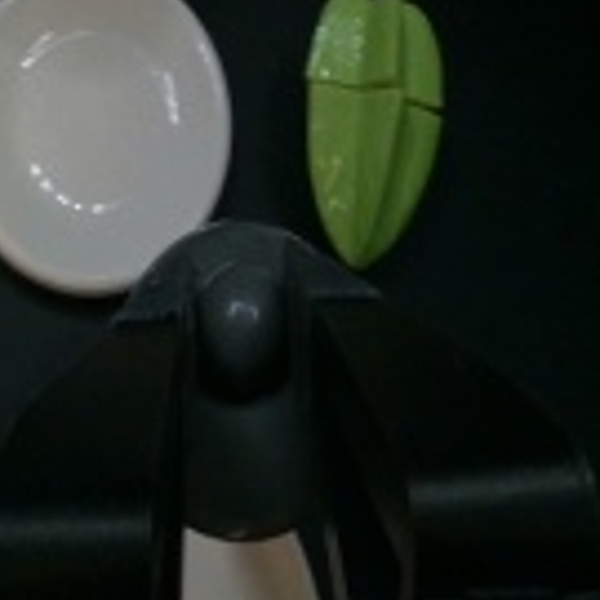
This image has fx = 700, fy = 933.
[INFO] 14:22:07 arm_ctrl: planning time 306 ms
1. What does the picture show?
A dark gripper is in front of a round white dish and a glossy green object with a pointed end.
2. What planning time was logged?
The logged planning time was 306 ms.
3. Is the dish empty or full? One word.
Empty
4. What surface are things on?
They are on a very dark, plain surface.
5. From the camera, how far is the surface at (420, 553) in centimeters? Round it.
~8 cm
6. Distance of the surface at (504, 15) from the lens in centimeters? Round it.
~31 cm
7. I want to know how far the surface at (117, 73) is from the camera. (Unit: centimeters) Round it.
~25 cm
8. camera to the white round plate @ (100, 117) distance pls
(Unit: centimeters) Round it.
~25 cm
